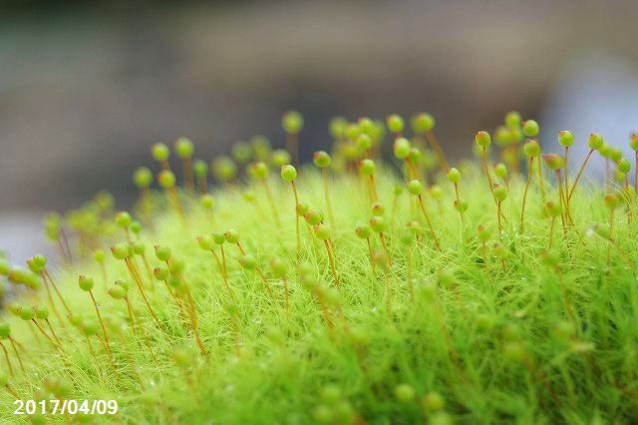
### How far off is the thin stalk seen at 525,196 from whoever took this picture in mm? Number only.
131

### distance from camera to the spot at 441,259 in mm? Number only.
128

### What's the z-distance of the spot at 419,344 from the camera in mm? Number only.
117

### What's the distance from my viewpoint to the spot at 378,276 in mm? Number only.
128

### Guess how far the spot at 221,266 is from the lens. Measure in mm. Number only.
137

### Report the point-to-point distance between the thin stalk seen at 525,196 and the spot at 378,276. Measure in mm. Number only.
24

